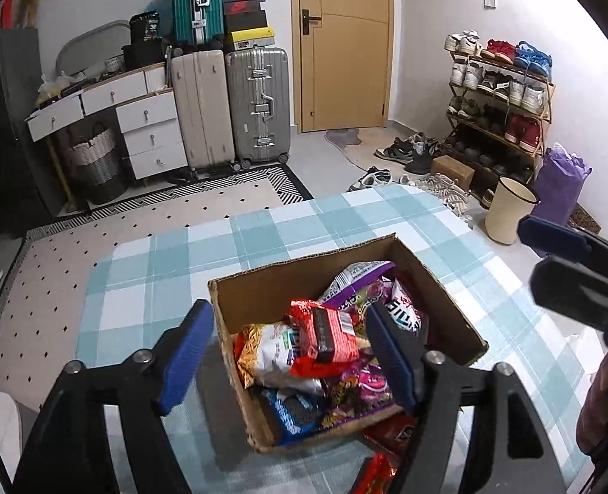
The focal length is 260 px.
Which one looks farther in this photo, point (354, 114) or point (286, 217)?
point (354, 114)

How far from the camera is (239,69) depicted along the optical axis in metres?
1.21

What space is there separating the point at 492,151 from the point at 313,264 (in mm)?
1797

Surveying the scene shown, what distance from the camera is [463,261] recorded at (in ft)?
1.38

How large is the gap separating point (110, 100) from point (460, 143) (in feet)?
7.40

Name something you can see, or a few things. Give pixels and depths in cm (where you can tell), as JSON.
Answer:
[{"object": "cream bin", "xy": [508, 211], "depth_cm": 107.9}, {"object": "wooden door", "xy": [343, 50], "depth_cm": 177.8}, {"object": "red packet", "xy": [330, 334], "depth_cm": 22.0}, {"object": "open cardboard box", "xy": [296, 266], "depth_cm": 26.8}, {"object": "teal checked tablecloth", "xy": [148, 275], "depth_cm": 37.9}, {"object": "shoe rack", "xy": [504, 105]}]

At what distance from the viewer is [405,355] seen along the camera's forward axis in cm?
7.7

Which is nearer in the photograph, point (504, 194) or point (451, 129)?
point (504, 194)

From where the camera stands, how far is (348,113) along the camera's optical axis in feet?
7.30

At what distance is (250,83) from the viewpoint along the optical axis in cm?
129.2

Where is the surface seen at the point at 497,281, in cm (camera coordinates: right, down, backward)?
(36.0, 6.7, -38.4)

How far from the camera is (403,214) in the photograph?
1.684ft

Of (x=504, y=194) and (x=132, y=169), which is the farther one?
(x=132, y=169)

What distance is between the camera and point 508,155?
49.72 inches

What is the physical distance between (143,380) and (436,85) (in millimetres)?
2519

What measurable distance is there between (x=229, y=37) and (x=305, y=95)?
0.93 meters

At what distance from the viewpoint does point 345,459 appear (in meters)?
0.20

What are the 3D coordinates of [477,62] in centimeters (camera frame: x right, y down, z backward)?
(116.2, -118.6, -109.8)
